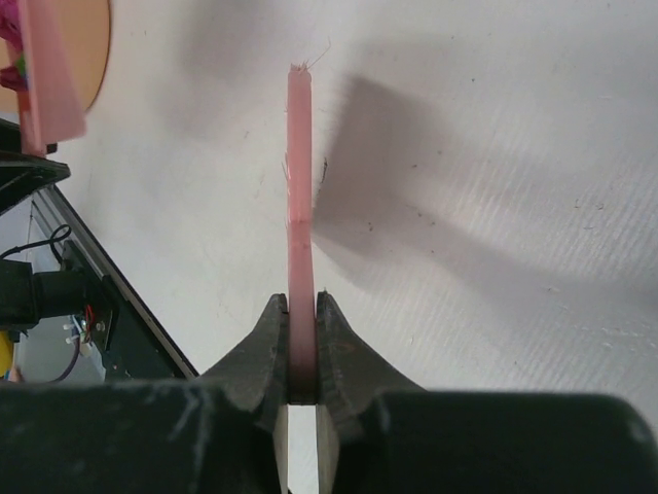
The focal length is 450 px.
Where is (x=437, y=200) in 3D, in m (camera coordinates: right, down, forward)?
(0.061, -0.026, 0.253)

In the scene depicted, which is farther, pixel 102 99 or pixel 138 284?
pixel 102 99

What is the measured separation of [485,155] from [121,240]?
45.1 cm

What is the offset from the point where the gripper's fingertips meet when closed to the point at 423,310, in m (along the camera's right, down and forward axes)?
(0.063, 0.018, 0.111)

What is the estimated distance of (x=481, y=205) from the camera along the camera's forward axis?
0.24 metres

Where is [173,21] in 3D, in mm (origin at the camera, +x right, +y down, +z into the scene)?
(-157, -227, 440)

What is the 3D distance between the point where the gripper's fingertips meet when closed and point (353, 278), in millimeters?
147

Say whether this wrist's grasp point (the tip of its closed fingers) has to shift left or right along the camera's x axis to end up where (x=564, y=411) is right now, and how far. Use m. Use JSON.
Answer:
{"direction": "right", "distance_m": 0.026}

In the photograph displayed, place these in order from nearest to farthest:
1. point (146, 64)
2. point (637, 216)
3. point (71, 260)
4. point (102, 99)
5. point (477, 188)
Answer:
point (637, 216), point (477, 188), point (146, 64), point (102, 99), point (71, 260)

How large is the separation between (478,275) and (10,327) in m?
0.56

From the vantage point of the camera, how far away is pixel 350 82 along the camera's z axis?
0.29 metres

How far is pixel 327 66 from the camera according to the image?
30.5 cm

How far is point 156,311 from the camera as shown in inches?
18.80

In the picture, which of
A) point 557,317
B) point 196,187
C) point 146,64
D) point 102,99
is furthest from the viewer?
point 102,99

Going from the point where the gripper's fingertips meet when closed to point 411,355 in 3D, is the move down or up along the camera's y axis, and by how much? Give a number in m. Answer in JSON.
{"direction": "down", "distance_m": 0.045}

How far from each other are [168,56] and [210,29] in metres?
0.08

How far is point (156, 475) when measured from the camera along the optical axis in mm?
30

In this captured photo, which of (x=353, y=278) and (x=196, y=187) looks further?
(x=196, y=187)

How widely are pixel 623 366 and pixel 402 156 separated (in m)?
0.15

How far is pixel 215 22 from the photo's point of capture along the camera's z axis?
390mm

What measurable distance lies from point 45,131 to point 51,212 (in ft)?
1.57

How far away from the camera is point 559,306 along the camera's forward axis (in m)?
0.21

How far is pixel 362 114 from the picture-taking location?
0.937 ft

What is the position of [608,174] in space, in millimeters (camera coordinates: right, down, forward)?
(122, -32, 198)

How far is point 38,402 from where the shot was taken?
0.107ft

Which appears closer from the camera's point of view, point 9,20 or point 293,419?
point 293,419

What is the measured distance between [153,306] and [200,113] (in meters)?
0.22
